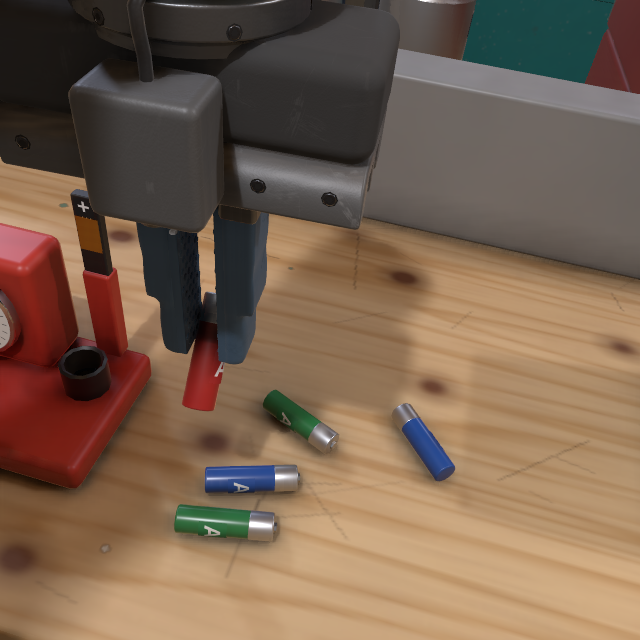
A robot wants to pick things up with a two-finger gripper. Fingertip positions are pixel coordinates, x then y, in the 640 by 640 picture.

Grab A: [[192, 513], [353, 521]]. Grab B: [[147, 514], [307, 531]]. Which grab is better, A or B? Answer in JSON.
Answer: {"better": "B", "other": "finger_hits_object"}

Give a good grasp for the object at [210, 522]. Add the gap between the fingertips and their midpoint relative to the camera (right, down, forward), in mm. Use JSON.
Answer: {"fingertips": [[151, 526], [300, 529]], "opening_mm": 75, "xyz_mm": [-47, 105, 311]}

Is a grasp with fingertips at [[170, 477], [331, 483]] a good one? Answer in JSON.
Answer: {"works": true}

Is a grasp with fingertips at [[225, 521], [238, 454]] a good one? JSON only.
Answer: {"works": false, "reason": "blocked"}

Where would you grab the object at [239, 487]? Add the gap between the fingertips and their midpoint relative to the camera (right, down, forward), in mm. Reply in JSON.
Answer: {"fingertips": [[175, 475], [328, 488]], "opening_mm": 83, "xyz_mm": [-37, 88, 332]}

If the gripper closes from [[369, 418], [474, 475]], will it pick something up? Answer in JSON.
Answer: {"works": false, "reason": "slips"}

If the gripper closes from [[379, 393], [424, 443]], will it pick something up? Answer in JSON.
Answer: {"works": false, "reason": "finger_hits_object"}

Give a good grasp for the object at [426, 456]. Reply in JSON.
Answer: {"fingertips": [[394, 455], [444, 435]]}

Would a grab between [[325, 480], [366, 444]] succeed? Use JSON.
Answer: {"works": false, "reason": "misses"}

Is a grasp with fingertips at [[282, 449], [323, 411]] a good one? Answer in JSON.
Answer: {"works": true}

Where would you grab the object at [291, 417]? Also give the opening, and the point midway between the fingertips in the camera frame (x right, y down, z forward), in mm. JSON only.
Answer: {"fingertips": [[278, 444], [318, 409]], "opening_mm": 36, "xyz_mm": [-12, 63, 364]}

